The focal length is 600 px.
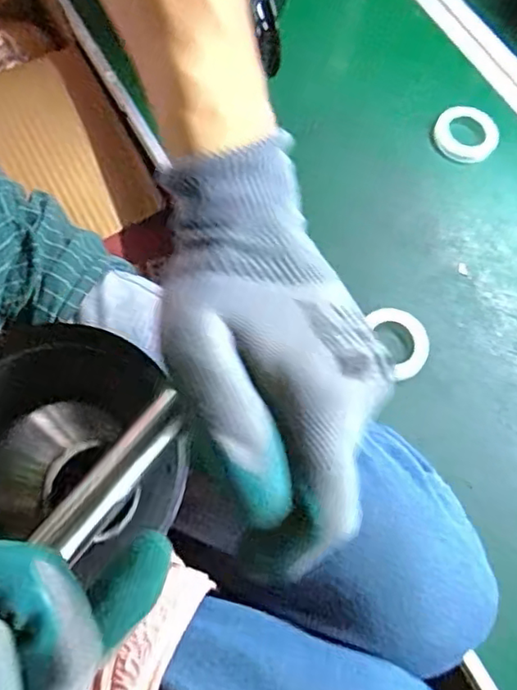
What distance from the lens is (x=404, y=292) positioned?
0.500 metres

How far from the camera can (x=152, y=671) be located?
0.963 feet

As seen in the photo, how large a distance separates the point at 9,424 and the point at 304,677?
7.07 inches

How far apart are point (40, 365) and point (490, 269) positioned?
1.294 ft

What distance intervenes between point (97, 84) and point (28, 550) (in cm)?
52.3

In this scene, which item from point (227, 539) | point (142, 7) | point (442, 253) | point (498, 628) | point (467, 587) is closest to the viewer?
point (142, 7)

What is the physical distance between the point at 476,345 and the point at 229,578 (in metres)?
0.277

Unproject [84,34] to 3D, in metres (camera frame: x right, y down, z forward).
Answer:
(-0.179, -0.322, 0.591)

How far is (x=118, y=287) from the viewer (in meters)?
0.415

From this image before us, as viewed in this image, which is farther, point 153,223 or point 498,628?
point 153,223

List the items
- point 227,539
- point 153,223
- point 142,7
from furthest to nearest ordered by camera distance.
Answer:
point 153,223 → point 227,539 → point 142,7

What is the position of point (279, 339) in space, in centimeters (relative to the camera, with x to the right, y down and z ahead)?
(0.8, -0.3, 20.5)

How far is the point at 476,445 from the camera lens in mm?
468

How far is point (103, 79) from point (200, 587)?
0.480 m

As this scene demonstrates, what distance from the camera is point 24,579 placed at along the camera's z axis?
0.195m

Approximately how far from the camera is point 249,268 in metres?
0.219

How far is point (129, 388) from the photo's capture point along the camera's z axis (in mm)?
278

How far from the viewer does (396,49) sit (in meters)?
0.601

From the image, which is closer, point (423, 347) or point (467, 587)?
point (467, 587)

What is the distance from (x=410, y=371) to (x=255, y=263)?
28.8cm

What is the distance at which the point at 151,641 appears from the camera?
0.301 m

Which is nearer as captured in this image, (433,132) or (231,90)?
(231,90)

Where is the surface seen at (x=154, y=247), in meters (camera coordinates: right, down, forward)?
(-0.106, -0.103, 0.607)
